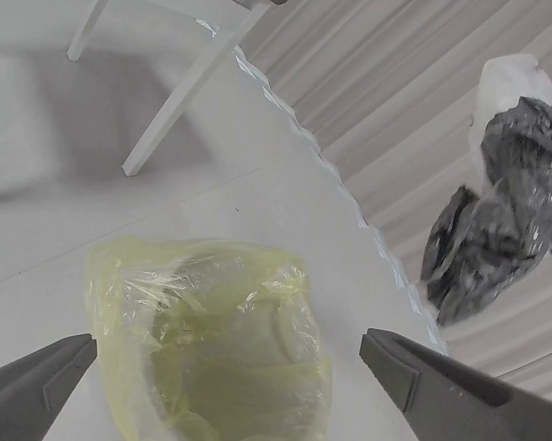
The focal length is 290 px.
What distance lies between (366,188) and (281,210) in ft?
2.251

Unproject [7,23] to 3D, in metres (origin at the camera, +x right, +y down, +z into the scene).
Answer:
(-0.647, -0.488, 0.426)

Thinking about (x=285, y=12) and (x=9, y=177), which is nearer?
(x=9, y=177)

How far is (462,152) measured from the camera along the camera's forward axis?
1.212m

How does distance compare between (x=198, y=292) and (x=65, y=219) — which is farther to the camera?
(x=65, y=219)

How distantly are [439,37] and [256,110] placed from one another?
0.886 metres

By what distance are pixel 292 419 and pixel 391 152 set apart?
4.243ft

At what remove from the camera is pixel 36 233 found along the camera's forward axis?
1.154ft

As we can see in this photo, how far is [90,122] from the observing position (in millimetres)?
521

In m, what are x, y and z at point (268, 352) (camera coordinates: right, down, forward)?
(-0.004, 0.150, 0.322)

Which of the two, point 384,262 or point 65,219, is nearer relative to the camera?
point 65,219

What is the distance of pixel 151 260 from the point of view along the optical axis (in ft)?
0.757

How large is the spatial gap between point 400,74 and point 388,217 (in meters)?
0.676

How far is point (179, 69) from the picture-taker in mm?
913

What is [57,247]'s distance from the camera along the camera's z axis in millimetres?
371

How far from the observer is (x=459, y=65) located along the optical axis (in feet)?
3.579

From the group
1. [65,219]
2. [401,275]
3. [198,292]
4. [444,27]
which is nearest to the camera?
[198,292]

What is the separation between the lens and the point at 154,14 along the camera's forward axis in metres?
1.008

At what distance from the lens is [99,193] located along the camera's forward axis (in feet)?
1.548

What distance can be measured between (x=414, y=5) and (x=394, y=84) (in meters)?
0.381

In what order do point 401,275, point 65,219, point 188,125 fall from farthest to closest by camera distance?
point 401,275
point 188,125
point 65,219

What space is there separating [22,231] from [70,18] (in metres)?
0.726

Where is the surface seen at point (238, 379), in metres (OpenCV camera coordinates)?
(-0.039, 0.192, 0.327)
